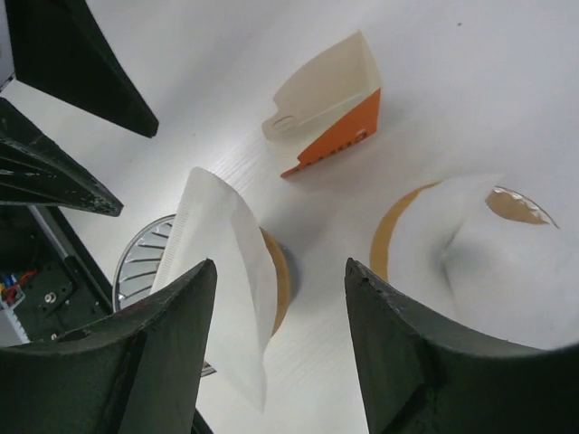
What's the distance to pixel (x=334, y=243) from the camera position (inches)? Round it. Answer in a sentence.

The camera sees pixel (x=334, y=243) at a depth of 16in.

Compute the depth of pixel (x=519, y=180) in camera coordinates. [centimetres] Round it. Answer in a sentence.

Relative to the camera, pixel (x=519, y=180) sits at a depth of 37cm.

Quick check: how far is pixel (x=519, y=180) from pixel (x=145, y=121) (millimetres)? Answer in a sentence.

A string stretched from pixel (x=519, y=180) to pixel (x=145, y=121) would measure 370mm.

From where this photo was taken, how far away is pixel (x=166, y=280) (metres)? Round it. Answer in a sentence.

Pixel (x=166, y=280) sits 0.25m from the camera.

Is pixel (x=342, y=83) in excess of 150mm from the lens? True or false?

True

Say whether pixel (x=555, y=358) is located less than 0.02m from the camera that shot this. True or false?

False

